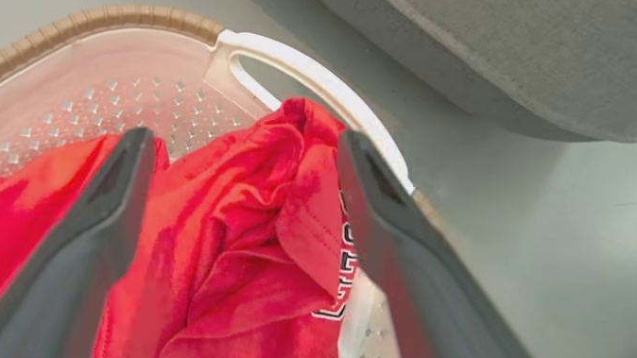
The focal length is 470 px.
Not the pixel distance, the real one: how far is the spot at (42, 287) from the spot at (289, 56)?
15.4 centimetres

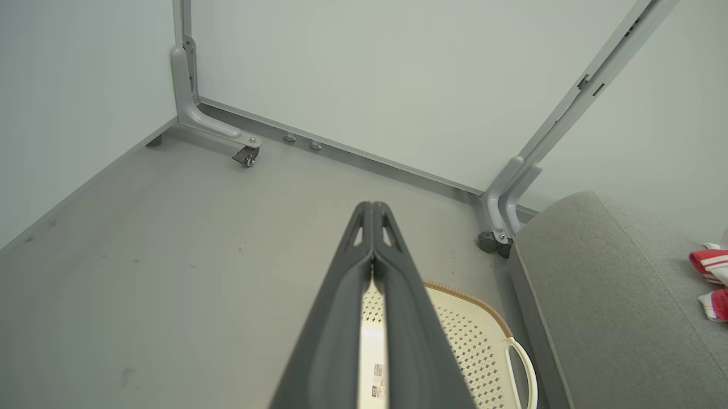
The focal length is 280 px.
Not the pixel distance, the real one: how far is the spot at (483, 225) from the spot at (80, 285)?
98.8 centimetres

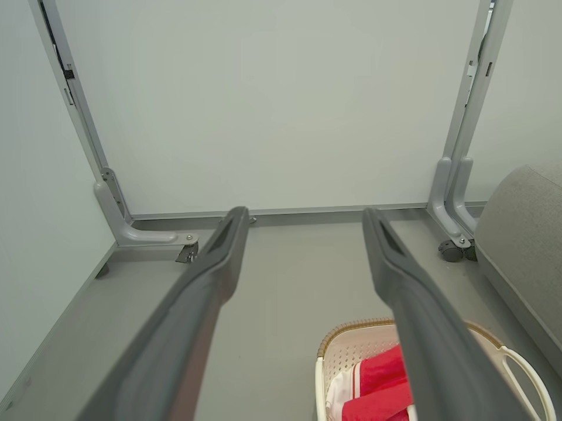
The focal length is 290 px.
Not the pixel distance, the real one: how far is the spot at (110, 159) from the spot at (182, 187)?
19.9 centimetres

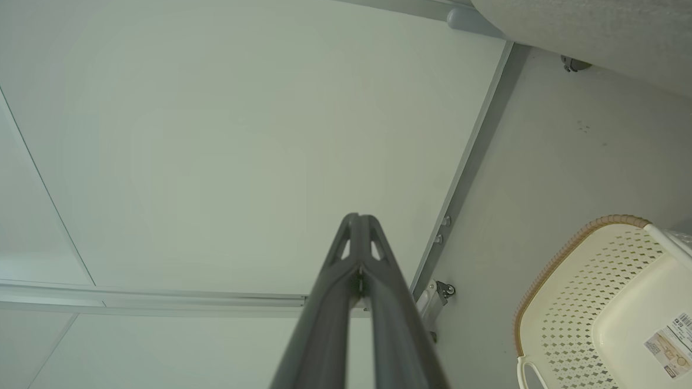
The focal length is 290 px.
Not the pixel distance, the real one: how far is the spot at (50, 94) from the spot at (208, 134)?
36.5 centimetres

